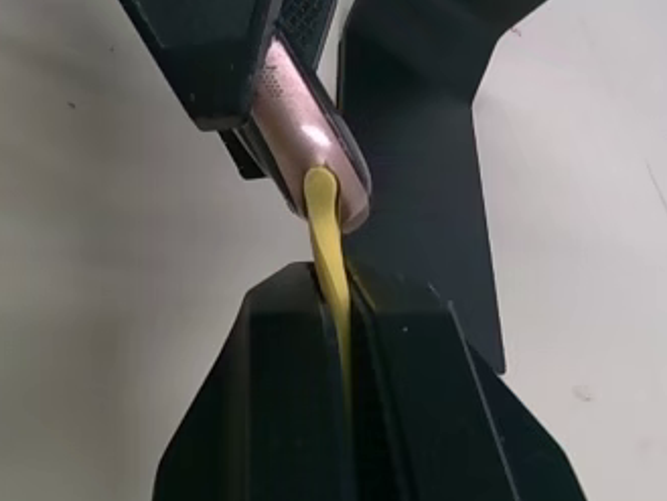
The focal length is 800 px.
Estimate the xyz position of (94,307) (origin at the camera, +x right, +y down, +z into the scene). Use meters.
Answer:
(-0.042, 0.010, 0.136)

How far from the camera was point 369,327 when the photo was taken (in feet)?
0.25

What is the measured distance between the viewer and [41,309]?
5.08 inches

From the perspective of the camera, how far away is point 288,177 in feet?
0.30

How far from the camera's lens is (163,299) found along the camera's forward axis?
14.6 cm

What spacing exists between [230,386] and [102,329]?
0.225ft

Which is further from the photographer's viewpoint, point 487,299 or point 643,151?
point 643,151

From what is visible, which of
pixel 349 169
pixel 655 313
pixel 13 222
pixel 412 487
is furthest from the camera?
pixel 655 313

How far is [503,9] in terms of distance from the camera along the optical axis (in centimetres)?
23.7

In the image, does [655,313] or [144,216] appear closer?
[144,216]

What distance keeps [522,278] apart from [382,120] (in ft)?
0.20

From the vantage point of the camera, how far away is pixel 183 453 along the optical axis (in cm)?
7.1

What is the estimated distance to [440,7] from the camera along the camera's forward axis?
23.6cm

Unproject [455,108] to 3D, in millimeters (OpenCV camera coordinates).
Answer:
(36, -43, 242)

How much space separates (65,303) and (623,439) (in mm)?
163

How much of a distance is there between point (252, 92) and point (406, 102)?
0.500 ft

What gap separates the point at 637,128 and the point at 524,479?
31.2 centimetres

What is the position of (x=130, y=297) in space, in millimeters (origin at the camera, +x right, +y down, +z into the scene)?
(-37, 9, 142)

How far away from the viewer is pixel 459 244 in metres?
0.21

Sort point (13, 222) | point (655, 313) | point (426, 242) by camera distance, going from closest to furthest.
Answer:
point (13, 222)
point (426, 242)
point (655, 313)

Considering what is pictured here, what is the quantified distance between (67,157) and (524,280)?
139 mm

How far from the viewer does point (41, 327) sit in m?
0.13

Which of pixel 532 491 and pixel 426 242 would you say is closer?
pixel 532 491
